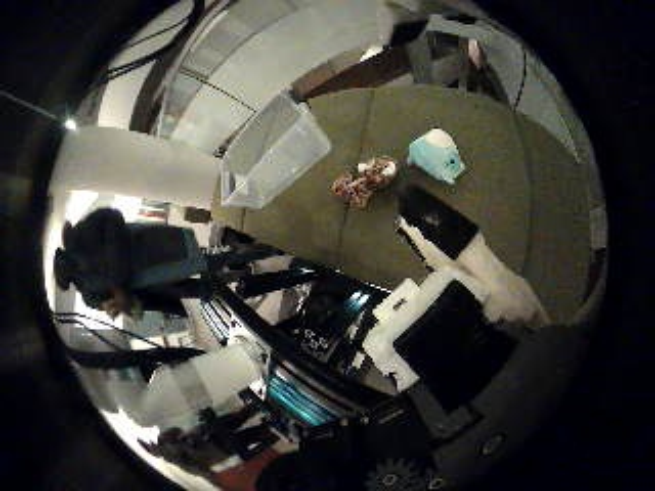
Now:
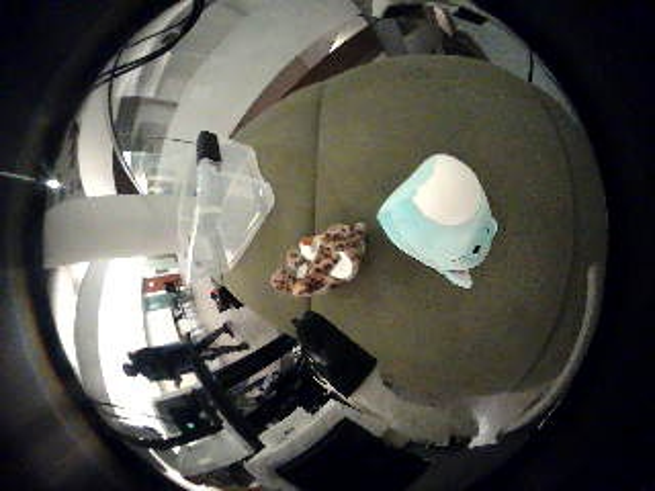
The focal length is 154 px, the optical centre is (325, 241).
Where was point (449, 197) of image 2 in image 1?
[438, 137]
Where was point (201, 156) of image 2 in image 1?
[300, 100]
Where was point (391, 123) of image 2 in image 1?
[414, 119]
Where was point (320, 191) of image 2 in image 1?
[366, 146]
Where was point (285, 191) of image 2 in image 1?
[338, 145]
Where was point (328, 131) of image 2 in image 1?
[375, 116]
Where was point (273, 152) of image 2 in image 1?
[330, 121]
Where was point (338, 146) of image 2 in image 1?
[381, 124]
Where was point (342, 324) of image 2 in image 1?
[371, 233]
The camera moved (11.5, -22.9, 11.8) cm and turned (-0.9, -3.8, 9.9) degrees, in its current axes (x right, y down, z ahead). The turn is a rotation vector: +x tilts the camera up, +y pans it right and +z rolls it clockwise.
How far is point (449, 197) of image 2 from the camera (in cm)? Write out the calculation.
Same point in image 1: (438, 137)
Lens distortion: too large to triangulate
Depth by eye ≈ 10.0 cm
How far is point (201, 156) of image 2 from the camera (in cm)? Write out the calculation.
Same point in image 1: (300, 100)
Lens distortion: too large to triangulate
Depth by eye ≈ 21.2 cm
